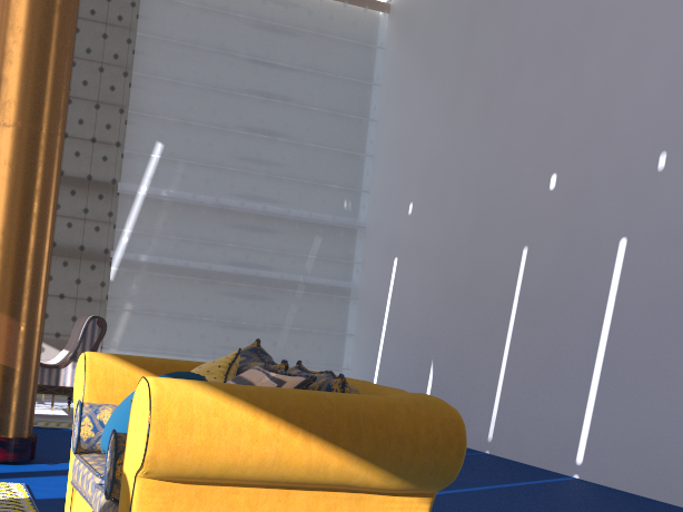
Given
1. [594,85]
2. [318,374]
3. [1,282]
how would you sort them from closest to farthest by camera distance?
[318,374]
[1,282]
[594,85]

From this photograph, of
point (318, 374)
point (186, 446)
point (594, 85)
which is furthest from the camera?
point (594, 85)

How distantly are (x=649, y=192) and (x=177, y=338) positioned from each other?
6597mm

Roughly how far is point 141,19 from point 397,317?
5.00 m

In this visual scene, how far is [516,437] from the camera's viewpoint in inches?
383

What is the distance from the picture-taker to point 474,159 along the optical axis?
37.0 feet

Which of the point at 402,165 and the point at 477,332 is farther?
the point at 402,165

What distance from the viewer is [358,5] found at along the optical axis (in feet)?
45.6

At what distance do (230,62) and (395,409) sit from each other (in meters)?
10.8

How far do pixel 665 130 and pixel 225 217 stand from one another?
635cm

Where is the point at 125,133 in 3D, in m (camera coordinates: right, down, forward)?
(-2.80, -1.58, 12.85)

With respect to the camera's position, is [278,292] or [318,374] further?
[278,292]

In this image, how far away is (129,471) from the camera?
2757 mm

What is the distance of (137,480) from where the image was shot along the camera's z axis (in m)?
2.73

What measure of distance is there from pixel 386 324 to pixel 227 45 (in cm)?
422

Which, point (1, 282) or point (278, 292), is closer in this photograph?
point (1, 282)

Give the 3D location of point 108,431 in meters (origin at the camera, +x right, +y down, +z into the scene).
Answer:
(-0.84, 0.63, 3.49)

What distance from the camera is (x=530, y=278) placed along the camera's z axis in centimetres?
991

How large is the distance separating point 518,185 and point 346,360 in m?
4.34

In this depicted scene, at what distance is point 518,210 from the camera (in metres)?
10.3

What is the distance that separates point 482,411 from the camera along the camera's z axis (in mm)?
10375

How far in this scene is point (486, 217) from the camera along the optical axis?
35.6ft

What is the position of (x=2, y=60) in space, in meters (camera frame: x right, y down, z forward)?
(-2.12, -1.22, 6.25)
